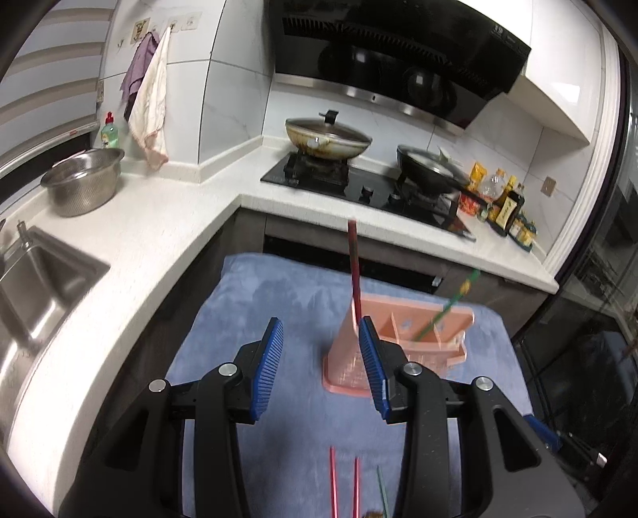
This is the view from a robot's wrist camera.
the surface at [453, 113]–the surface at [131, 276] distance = 122.2 cm
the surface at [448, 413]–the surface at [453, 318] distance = 28.9 cm
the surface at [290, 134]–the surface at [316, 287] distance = 56.1 cm
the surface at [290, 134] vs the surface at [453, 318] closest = the surface at [453, 318]
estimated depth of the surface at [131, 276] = 31.5 cm
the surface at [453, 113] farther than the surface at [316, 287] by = 33.4 cm
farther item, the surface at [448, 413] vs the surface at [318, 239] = the surface at [318, 239]
